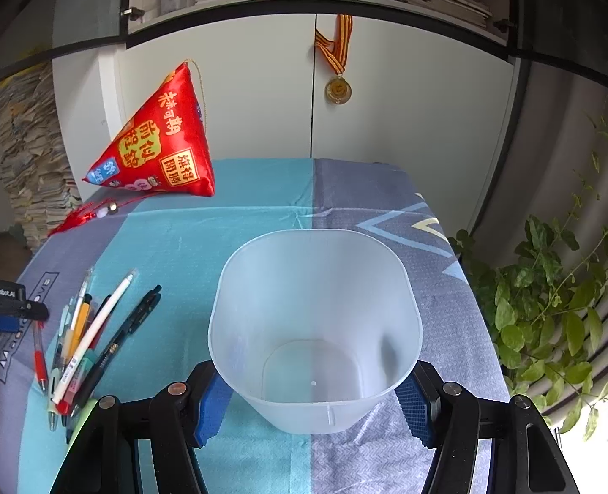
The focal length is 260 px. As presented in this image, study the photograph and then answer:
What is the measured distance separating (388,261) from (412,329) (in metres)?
0.029

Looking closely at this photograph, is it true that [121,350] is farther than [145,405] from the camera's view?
Yes

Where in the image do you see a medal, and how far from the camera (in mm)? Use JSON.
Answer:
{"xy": [337, 89], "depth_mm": 503}

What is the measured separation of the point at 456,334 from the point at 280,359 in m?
0.136

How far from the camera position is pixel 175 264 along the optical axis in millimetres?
231

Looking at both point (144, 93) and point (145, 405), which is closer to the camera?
point (145, 405)

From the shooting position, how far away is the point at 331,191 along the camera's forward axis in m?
0.336

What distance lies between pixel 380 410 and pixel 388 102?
609mm

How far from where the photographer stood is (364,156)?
618mm

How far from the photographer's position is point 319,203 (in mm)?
311

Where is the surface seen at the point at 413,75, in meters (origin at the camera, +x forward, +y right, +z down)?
(0.471, 0.244, -0.404)

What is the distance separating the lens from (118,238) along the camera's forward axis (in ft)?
0.865

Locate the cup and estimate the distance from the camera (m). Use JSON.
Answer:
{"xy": [314, 327], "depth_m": 0.143}

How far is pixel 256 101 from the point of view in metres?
0.538

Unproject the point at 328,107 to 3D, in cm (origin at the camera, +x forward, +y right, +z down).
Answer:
(54.5, 5.2, -32.5)

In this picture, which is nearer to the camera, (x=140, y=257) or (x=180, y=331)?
(x=180, y=331)

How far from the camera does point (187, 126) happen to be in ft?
0.969

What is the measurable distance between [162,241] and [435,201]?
2.282 ft

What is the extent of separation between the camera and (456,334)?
0.171 metres
